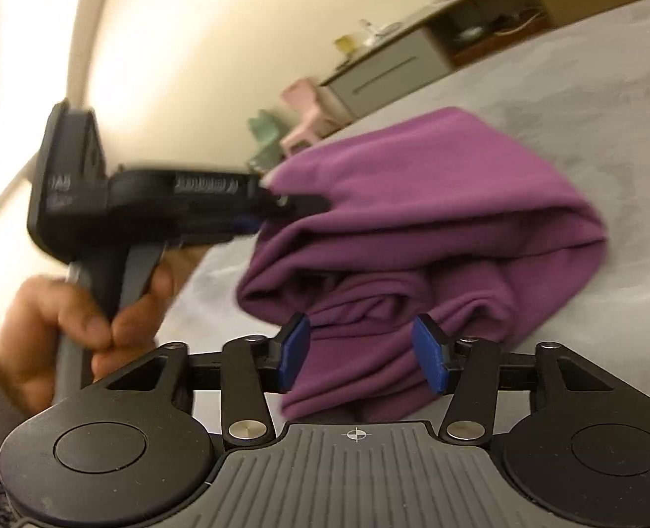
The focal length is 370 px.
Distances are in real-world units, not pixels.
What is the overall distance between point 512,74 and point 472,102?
5.2 cm

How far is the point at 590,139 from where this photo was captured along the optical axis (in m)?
0.166

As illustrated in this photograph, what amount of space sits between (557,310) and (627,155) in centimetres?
10.1

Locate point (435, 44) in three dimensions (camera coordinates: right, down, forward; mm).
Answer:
(448, -922, 1309)

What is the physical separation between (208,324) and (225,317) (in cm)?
4.2

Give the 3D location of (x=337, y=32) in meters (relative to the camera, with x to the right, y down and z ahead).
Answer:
(0.043, -1.285, 1.780)

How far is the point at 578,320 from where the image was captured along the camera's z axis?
0.116 m

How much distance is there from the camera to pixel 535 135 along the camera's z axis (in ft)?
0.682

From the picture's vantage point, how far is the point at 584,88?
0.641 feet

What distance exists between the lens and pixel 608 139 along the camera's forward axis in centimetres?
15.4

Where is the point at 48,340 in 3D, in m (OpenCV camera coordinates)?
(-0.155, 0.043, 0.162)

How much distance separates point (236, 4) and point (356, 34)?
81.1 centimetres

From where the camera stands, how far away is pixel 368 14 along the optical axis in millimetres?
1612

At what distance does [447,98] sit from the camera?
0.359 m

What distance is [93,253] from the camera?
0.170 metres

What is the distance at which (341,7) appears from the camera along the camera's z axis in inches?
64.48

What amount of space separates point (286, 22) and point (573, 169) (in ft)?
7.172
